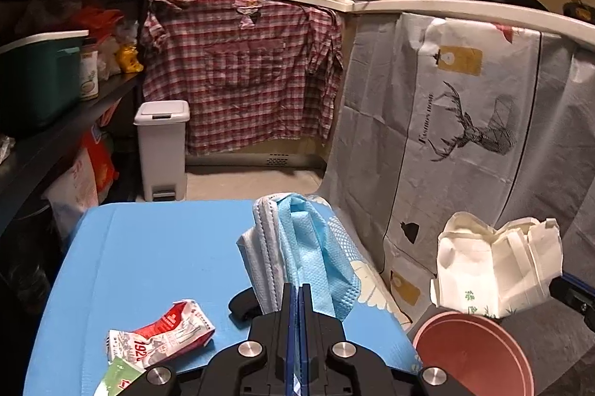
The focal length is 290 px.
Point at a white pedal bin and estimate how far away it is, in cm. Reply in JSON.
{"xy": [159, 121], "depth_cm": 82.8}
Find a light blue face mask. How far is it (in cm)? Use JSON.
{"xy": [290, 245], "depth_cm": 14.2}
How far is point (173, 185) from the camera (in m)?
1.028
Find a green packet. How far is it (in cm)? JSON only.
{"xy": [119, 374], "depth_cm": 19.1}
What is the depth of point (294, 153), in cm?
139.8
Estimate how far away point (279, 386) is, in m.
0.068
